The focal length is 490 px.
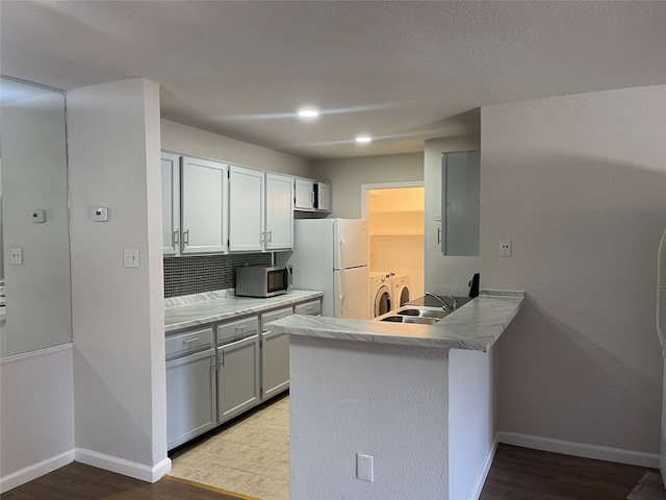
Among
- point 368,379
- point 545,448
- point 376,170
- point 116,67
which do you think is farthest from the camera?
point 376,170

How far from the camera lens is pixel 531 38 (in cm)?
219

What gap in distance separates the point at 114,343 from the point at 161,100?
62.5 inches

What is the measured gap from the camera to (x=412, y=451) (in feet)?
6.78

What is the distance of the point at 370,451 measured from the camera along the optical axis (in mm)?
2143

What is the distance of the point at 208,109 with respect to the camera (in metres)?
3.44

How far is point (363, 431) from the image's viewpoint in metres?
2.15

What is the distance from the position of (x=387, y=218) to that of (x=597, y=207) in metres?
4.17

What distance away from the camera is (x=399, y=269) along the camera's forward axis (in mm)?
7113

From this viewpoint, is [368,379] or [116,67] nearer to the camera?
[368,379]

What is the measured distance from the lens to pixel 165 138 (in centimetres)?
383

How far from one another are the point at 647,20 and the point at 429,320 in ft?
6.42

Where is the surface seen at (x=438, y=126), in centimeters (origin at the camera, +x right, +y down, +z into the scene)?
(86, -100, 396)

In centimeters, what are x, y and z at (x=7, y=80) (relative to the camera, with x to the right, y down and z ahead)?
(-182, -95, 272)

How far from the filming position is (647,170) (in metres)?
2.95

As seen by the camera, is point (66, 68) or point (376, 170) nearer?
point (66, 68)

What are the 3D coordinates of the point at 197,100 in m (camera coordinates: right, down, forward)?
(-0.89, -0.98, 3.19)

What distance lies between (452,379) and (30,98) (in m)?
2.88

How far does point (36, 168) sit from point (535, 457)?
3594mm

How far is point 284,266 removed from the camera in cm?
484

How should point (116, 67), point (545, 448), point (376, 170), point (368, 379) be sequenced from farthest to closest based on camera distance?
point (376, 170) > point (545, 448) > point (116, 67) > point (368, 379)

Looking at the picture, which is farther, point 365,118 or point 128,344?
point 365,118

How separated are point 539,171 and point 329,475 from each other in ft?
7.49
